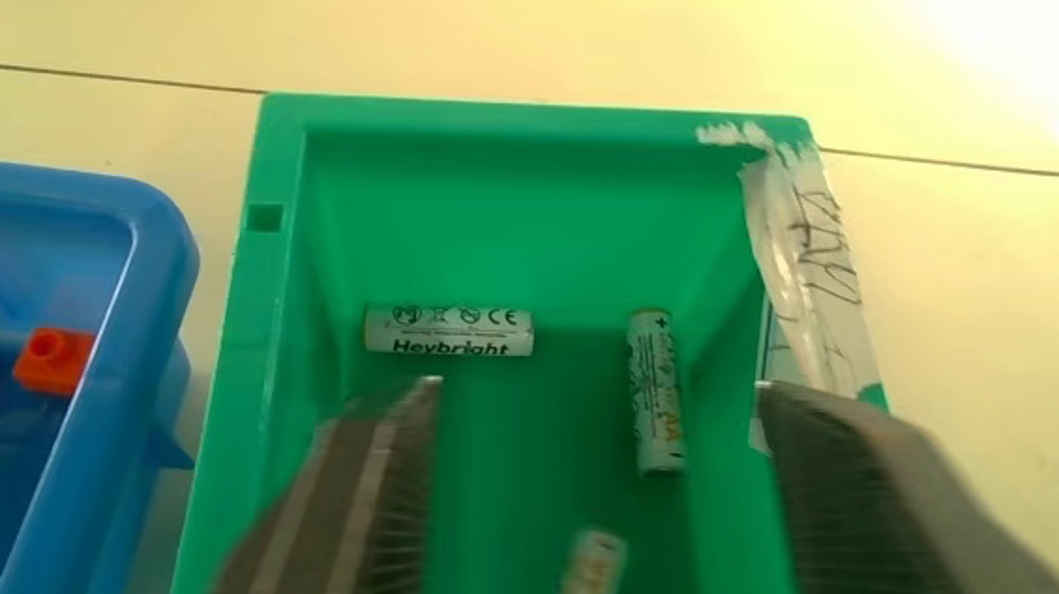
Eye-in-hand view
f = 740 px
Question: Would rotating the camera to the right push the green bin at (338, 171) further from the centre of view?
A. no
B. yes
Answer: B.

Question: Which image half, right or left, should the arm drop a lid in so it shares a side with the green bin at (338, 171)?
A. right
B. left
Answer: B.

